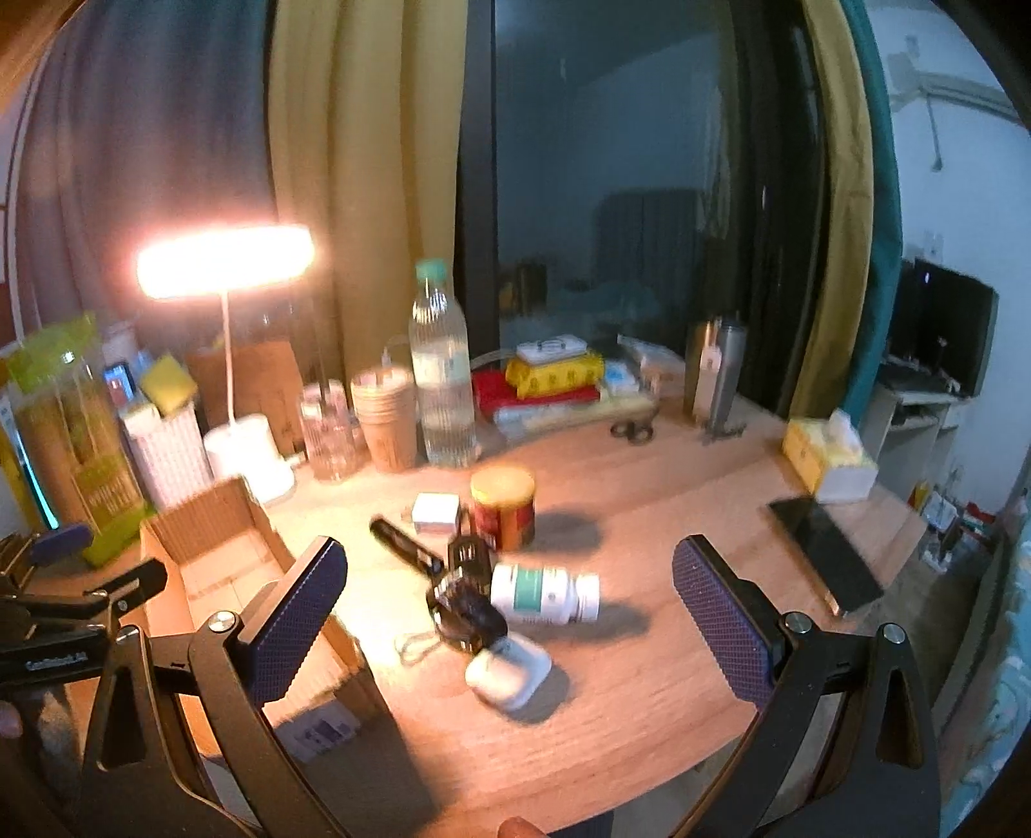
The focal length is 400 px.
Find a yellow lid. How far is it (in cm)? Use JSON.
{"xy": [499, 487], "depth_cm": 33.4}
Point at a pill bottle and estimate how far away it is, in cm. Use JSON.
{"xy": [546, 595], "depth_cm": 25.5}
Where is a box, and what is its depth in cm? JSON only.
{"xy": [220, 548], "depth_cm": 32.2}
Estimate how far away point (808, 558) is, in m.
0.275
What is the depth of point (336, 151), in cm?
40.7
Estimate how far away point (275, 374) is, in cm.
42.5
